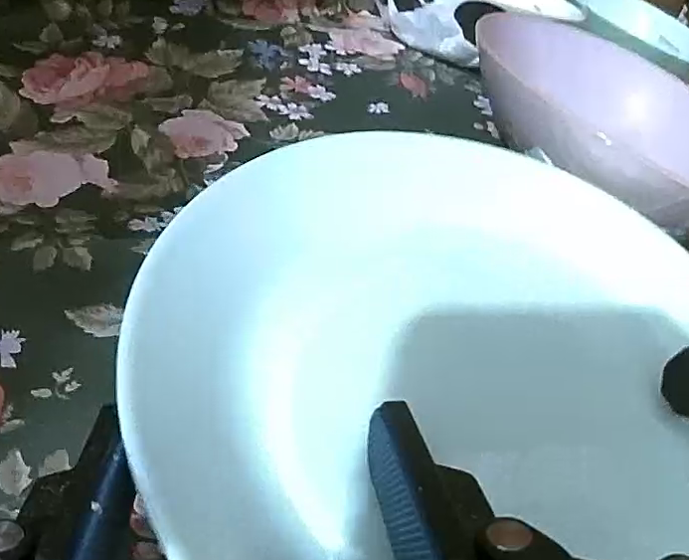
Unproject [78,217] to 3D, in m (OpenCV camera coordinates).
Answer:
(-0.088, -0.021, 0.188)

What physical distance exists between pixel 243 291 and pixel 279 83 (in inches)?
6.41

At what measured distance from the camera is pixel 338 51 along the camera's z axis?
12.20 inches

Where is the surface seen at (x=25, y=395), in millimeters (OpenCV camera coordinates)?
(-81, 30, 139)

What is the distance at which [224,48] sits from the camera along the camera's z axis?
284 millimetres

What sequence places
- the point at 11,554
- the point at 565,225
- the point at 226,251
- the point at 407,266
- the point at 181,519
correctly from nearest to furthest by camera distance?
the point at 11,554, the point at 181,519, the point at 226,251, the point at 407,266, the point at 565,225

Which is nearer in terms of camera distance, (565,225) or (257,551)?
(257,551)

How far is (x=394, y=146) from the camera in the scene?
7.16 inches

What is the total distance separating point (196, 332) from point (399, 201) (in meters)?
0.076

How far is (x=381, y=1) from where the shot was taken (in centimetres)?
34.1

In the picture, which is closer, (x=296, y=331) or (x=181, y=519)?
(x=181, y=519)

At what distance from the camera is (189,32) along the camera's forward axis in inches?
11.38

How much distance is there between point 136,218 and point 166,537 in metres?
0.130

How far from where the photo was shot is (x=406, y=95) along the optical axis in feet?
0.957

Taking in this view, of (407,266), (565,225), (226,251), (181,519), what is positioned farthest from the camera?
(565,225)

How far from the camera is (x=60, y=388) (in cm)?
14.3

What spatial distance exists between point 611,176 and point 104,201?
179 millimetres

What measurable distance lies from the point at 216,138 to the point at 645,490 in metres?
0.198

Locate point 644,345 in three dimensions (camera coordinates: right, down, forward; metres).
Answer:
(0.091, 0.020, 0.168)

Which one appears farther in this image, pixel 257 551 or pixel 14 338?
pixel 14 338

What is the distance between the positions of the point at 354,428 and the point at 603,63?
26.6 cm

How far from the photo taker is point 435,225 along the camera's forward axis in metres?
0.179

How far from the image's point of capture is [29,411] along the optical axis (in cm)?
13.6
